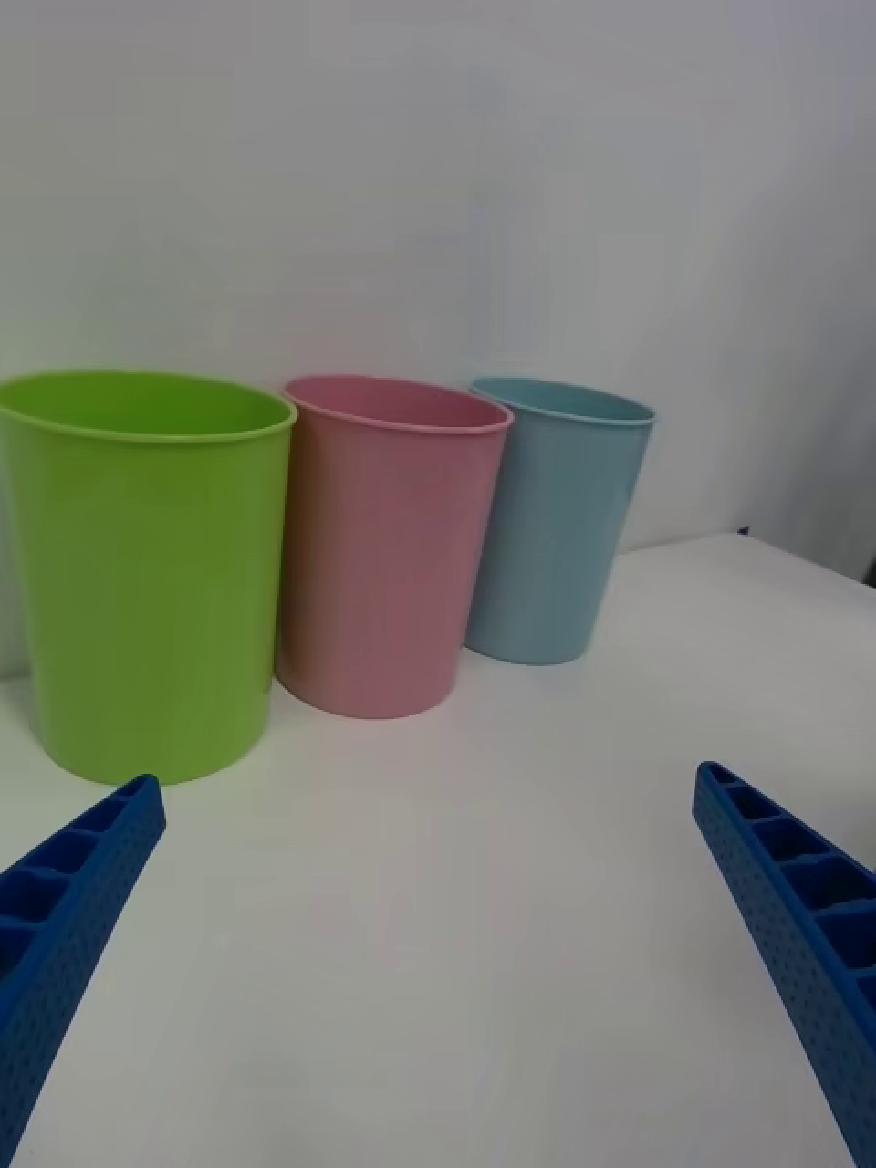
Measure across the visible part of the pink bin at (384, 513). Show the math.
True size ≈ 26.8 cm
Opposite edges: (390, 715), (399, 381)
Size in the image = √((399 − 390)² + (715 − 381)²) = 334 px
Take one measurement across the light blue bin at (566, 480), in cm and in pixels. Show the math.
True size ≈ 26.3 cm
Opposite edges: (556, 664), (564, 383)
Size in the image = √((564 − 556)² + (664 − 383)²) = 281 px
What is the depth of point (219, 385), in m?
0.488
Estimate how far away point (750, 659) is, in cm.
69.6
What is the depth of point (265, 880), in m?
0.388
